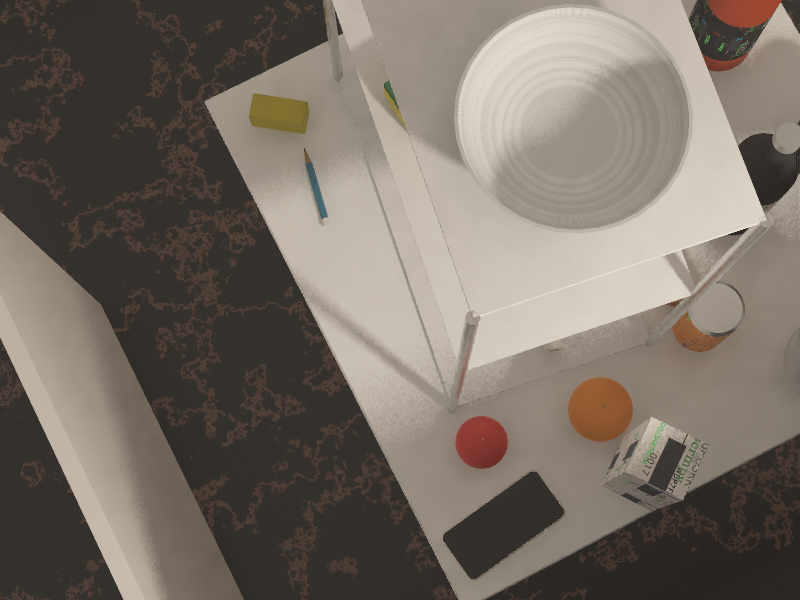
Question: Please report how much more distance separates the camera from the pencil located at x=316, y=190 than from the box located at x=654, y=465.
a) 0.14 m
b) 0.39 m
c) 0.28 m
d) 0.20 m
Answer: c)

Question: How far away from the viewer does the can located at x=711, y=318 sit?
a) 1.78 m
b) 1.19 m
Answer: a)

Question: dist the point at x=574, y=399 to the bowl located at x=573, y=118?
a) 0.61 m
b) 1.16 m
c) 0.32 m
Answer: a)

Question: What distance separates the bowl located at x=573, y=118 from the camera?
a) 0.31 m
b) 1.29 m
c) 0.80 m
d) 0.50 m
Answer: b)

